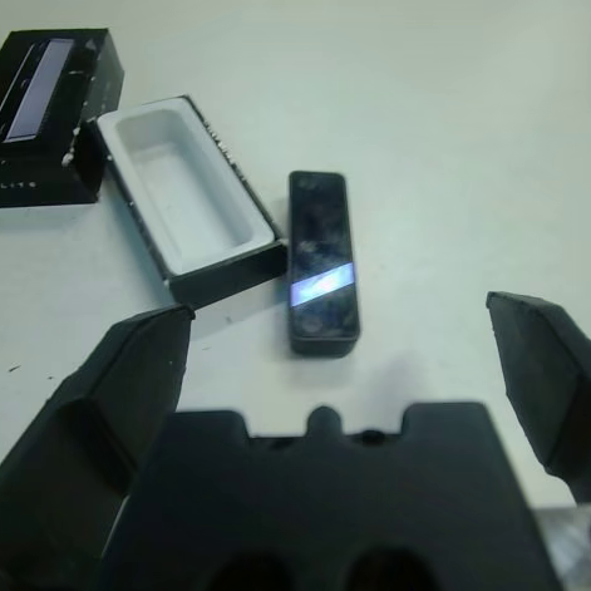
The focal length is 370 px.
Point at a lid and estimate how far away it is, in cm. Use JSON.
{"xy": [165, 137], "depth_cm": 18.9}
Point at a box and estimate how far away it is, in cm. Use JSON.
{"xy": [19, 151], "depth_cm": 15.3}
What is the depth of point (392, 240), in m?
0.183
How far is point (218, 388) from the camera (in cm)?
14.0
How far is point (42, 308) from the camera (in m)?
0.148
